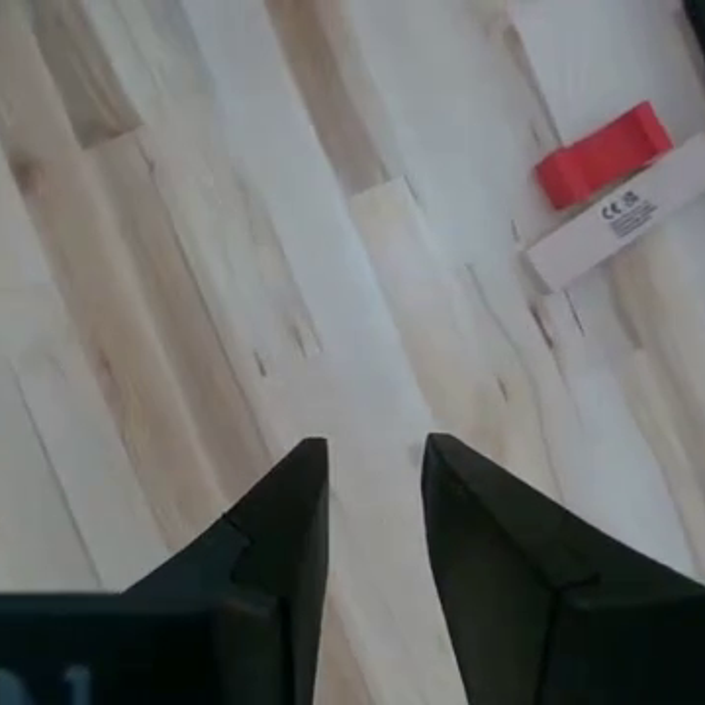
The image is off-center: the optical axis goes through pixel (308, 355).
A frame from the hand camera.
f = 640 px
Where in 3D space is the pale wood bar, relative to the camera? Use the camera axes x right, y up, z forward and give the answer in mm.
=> (178, 82, 362)
